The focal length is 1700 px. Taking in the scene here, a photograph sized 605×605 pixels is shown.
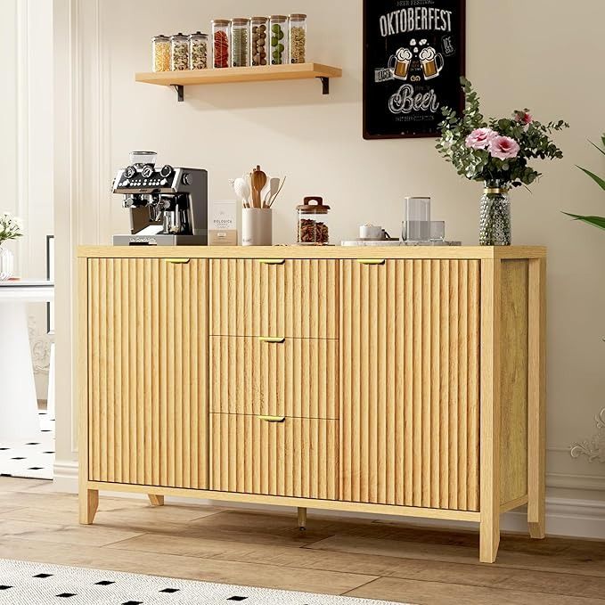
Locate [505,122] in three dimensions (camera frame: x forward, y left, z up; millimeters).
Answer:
(5250, -627, 555)

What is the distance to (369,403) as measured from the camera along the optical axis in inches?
208

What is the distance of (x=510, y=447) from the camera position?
533cm

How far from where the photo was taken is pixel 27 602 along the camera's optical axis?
4456 millimetres

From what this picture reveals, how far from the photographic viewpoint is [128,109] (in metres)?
6.60

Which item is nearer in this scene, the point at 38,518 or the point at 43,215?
the point at 38,518

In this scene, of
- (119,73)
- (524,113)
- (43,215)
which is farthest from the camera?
(43,215)

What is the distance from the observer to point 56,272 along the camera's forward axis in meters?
6.77

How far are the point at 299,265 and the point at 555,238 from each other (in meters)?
0.91

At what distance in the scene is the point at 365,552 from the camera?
5342 millimetres

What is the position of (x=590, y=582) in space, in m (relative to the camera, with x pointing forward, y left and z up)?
(4.78, -0.81, -0.79)

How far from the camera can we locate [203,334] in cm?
563

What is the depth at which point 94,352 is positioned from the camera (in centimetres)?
589

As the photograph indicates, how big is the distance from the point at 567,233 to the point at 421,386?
2.78 ft

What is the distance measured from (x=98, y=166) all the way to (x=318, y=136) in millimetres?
1001

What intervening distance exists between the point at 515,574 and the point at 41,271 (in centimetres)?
633

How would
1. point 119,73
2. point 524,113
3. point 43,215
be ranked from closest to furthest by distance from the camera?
point 524,113, point 119,73, point 43,215

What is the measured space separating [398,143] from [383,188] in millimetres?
171

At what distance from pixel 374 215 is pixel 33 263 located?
16.9 feet

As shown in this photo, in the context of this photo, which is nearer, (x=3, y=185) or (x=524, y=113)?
(x=524, y=113)

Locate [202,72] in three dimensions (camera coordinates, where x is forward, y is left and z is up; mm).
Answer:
(6136, 360, 829)

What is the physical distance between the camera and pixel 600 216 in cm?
557

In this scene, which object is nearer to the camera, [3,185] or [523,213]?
[523,213]
